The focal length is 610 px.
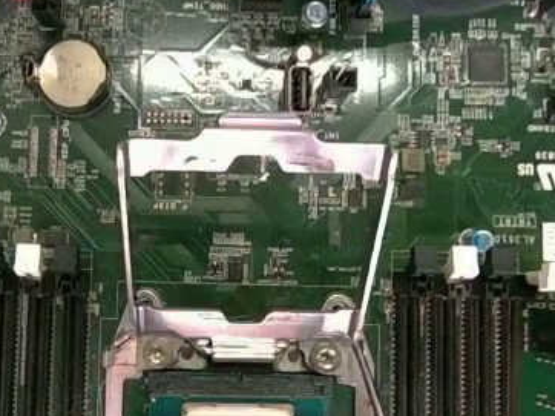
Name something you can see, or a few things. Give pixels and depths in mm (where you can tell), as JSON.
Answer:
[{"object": "motherboard", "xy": [465, 140], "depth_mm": 188}, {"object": "cpu cover", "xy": [250, 148]}]

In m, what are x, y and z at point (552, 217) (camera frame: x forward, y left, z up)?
(0.189, -0.080, -0.003)

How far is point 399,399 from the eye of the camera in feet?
0.57

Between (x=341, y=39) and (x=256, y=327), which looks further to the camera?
(x=341, y=39)

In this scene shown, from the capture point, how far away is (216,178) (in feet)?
0.58

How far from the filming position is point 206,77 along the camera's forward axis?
0.591ft

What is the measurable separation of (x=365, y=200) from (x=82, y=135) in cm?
8.5

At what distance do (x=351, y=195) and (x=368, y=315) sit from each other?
0.04m

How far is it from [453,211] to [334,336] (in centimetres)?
5.1

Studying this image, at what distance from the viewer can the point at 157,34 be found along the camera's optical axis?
18.0 centimetres

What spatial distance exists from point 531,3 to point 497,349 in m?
0.10

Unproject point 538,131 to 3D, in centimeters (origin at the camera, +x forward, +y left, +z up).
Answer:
(19.1, -7.7, 2.3)

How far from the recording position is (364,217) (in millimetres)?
182

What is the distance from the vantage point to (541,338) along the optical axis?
16.8cm

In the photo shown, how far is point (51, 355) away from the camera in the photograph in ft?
0.54

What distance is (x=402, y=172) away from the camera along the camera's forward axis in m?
0.18

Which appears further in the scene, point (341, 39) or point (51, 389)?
point (341, 39)
